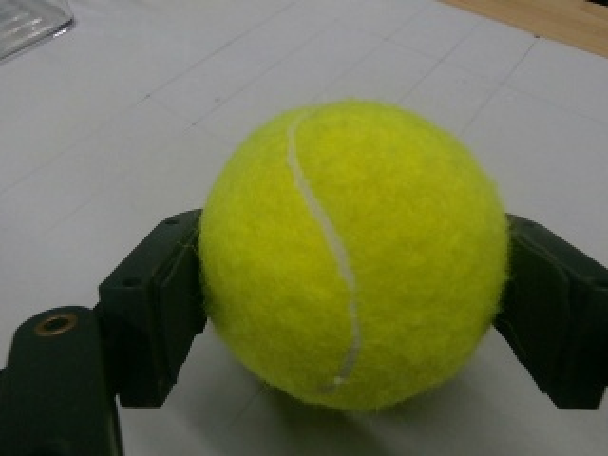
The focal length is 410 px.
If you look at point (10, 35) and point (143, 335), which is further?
point (10, 35)

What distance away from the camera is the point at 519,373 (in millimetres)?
111

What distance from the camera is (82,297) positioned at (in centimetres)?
12.6

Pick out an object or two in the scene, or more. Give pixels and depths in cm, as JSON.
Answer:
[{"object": "yellow tennis ball", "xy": [352, 251], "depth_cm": 6.2}]

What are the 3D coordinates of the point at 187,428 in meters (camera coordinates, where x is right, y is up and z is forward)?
(-0.030, -0.051, 0.105)

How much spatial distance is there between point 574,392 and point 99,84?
0.203 m

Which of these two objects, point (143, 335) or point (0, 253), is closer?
point (143, 335)

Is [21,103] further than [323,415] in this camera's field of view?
Yes

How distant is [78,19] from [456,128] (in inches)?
7.86

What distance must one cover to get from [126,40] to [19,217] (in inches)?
4.32

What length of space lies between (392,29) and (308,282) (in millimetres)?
185

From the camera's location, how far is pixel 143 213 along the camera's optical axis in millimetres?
144

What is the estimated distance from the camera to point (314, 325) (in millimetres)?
74

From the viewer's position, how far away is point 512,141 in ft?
0.529

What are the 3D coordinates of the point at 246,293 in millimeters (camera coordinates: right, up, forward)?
(-9, -11, 67)

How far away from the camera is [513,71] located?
0.615ft

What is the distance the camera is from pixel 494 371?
11.1 centimetres

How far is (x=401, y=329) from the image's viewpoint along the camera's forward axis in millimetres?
74
